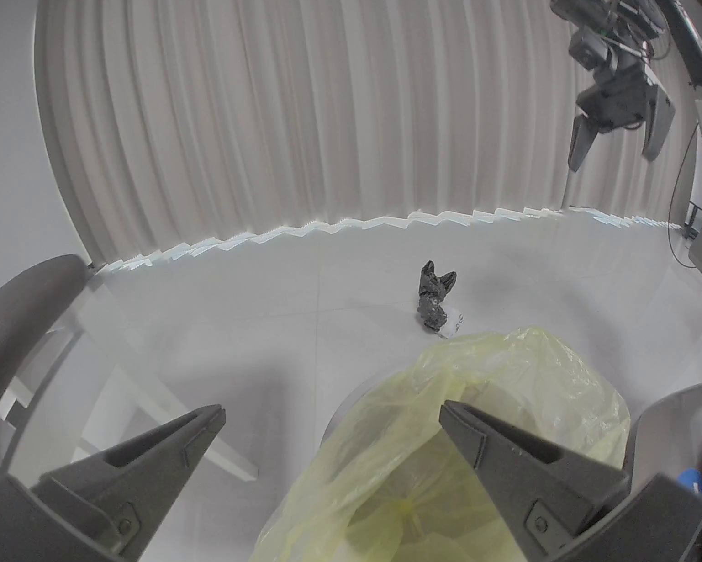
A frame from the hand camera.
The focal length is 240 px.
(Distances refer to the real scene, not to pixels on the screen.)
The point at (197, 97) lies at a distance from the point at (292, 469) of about 152.5 centimeters.
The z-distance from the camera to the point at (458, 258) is 94.2 centimeters.
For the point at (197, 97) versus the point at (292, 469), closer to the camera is the point at (292, 469).
